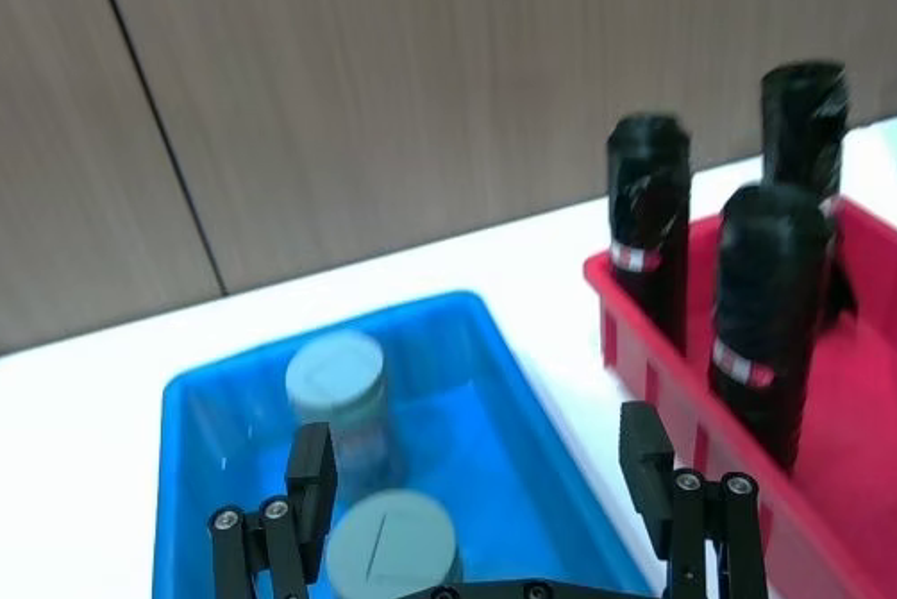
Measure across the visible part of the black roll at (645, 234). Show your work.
Physical size: about 3.8 cm
Opposite edges: (611, 234), (687, 234)
Size in the image = 687 - 611 = 76 px
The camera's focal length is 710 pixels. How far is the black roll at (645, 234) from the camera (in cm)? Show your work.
Distance = focal length * physical size / size in the image = 710 * 3.8 / 76 = 35.5 cm
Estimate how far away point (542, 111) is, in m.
0.54
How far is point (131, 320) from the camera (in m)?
0.53
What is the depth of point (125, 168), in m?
0.47
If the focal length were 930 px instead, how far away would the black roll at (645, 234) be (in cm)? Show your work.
Distance = focal length * physical size / size in the image = 930 * 3.8 / 76 = 46.5 cm
